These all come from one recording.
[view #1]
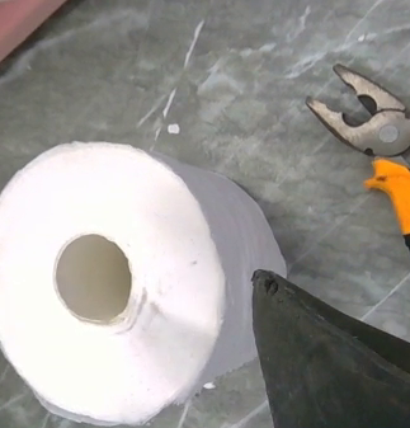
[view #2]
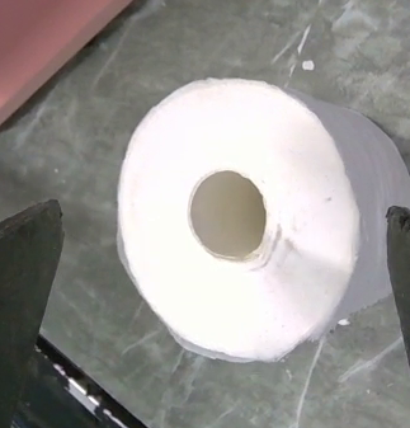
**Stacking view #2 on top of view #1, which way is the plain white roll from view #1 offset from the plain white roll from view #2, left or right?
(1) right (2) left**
(2) left

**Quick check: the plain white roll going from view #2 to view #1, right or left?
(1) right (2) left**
(2) left

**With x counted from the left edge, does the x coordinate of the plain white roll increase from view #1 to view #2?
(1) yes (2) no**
(1) yes

